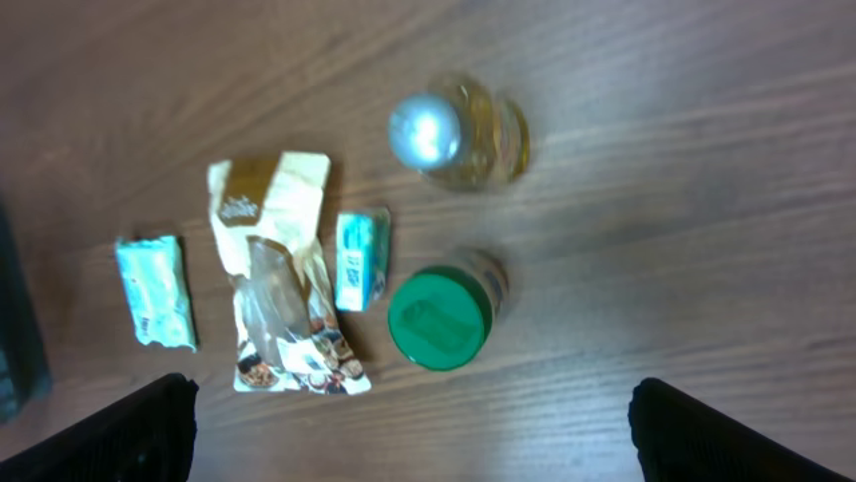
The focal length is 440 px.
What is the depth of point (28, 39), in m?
0.49
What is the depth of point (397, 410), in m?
0.40
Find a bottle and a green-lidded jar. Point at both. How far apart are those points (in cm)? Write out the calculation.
Bottle: at (459, 131), depth ≈ 17.3 cm
Green-lidded jar: at (447, 301), depth ≈ 27.1 cm
Difference in the image plane ≈ 8.2 cm
Depth difference = 27.1 − 17.3 = 9.8 cm
Total distance = √(difference in the image plane² + depth difference²) = √(8.2² + 9.8²) = 12.8 cm
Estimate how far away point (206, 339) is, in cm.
46.9
